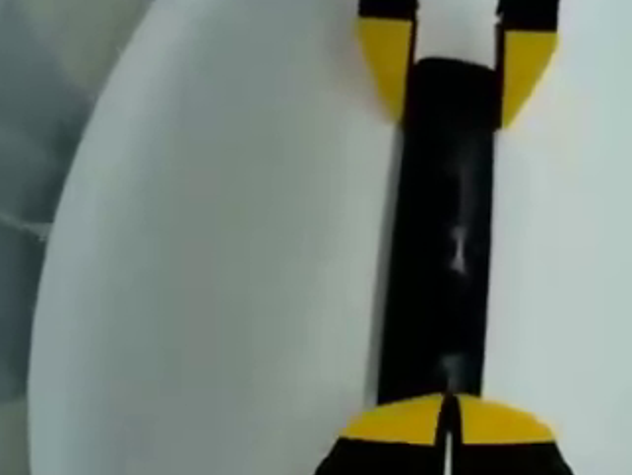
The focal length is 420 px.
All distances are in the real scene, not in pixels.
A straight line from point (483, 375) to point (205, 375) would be 11.7 centimetres long.
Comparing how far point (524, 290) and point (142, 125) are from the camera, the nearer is point (524, 290).
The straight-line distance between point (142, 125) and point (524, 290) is 20.4 centimetres.
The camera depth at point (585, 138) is 16.1 centimetres.
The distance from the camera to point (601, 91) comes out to 16.4 centimetres.
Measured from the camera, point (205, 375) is 17.3 centimetres away.
